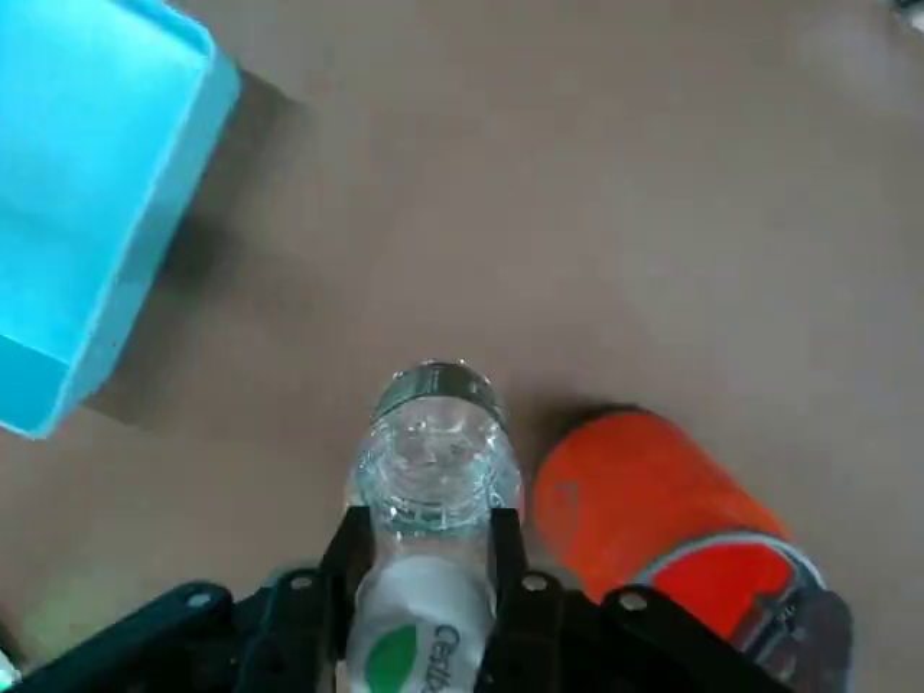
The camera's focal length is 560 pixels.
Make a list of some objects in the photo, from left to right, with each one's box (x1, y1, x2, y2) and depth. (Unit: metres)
1. blue plastic bin: [0, 0, 240, 437], 0.445 m
2. orange cup: [533, 410, 820, 640], 0.434 m

